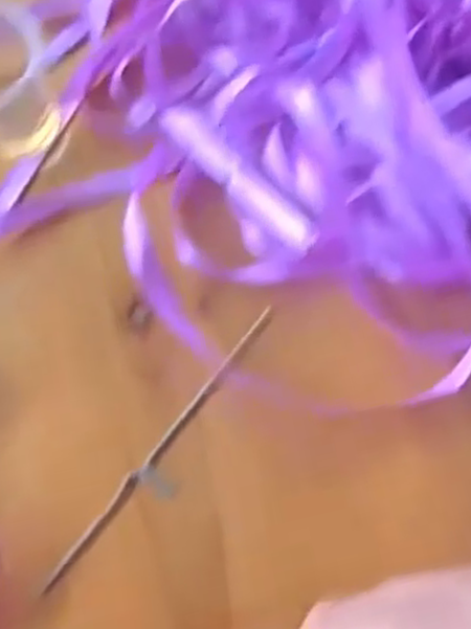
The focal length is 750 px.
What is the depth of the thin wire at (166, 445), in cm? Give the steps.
Endpoints: (269, 322), (42, 594)
Actual size ≈ 12.9 cm
Size in pixels = √((269 - 42)² + (594 - 322)²) = 354 px
Distance from the camera = focal length · actual size / size in pixels = 750 · 12.9 / 354 = 27.3 cm
